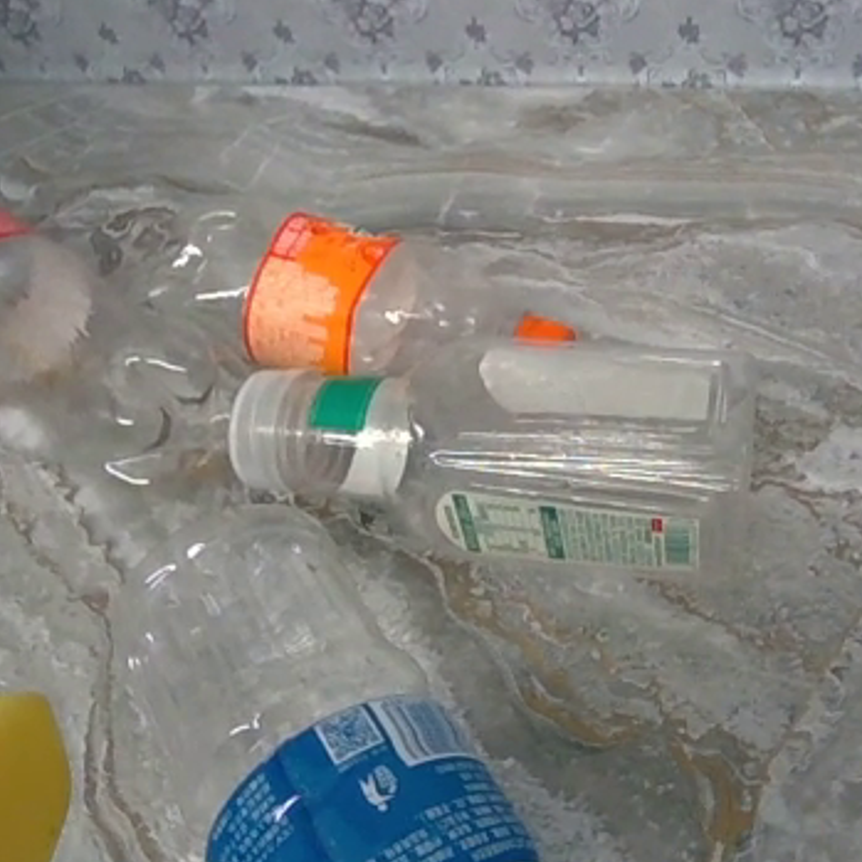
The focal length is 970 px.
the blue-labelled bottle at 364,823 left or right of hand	Left
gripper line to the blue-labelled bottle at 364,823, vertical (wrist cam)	Down by 0.092 m
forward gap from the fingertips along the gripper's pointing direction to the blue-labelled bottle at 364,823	0.065 m
